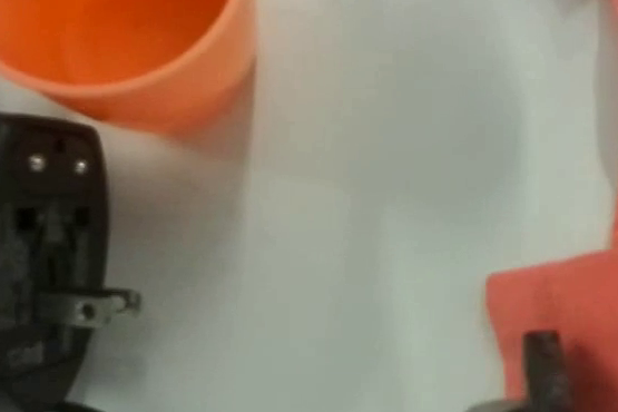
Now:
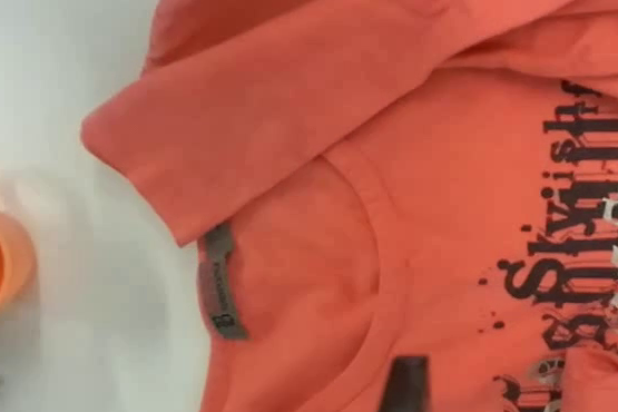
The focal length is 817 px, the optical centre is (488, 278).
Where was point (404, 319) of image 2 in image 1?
out of view
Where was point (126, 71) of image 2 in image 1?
out of view
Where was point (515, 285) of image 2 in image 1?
out of view
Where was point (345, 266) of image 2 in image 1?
out of view
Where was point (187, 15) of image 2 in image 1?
out of view
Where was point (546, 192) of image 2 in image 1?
out of view
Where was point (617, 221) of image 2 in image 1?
out of view
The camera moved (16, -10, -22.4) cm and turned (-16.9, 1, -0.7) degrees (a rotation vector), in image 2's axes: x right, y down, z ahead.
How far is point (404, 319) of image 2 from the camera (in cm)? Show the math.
Match in image 1: out of view, so can't triangulate
Depth ≈ 37.8 cm
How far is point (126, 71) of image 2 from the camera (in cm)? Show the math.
Match in image 1: out of view, so can't triangulate
Depth ≈ 36.7 cm
